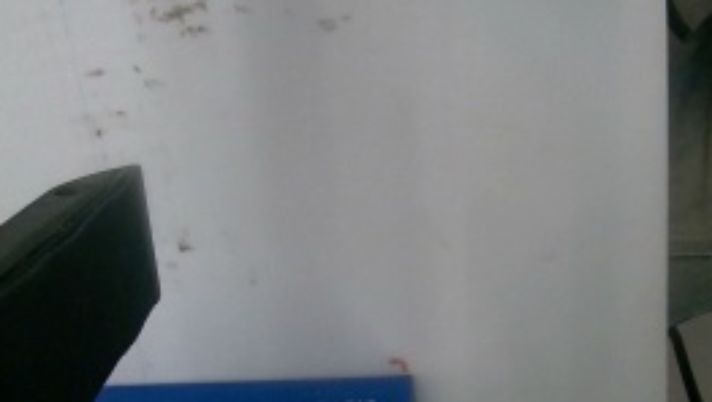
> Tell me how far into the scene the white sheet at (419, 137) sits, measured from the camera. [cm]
30 cm
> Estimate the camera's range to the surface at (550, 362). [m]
0.32 m
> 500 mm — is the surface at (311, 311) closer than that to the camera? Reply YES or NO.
YES
